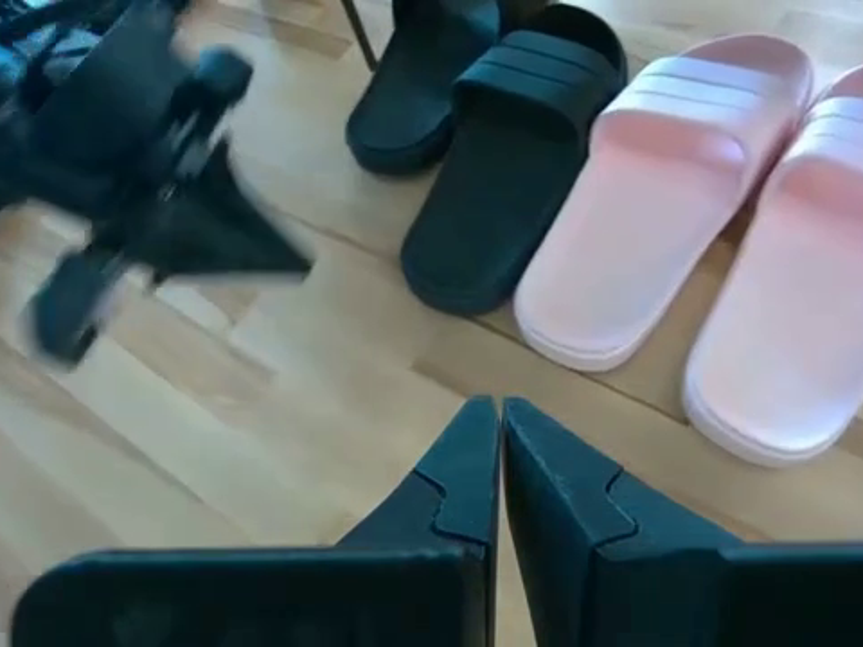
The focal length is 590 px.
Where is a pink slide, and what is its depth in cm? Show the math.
Position in the image: (693, 133)
Edge pixels: (592, 144), (716, 234)
Apparent size = √((716 - 592)² + (234 - 144)²) = 153 px
Physical size ≈ 9.4 cm
Distance from the camera = focal length × physical size / apparent size = 590 × 9.4 / 153 = 36.2 cm
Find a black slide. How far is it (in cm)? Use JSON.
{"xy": [543, 81], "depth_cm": 37.6}
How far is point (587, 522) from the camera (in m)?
0.06
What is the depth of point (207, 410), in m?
0.38
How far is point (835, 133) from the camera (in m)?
0.31
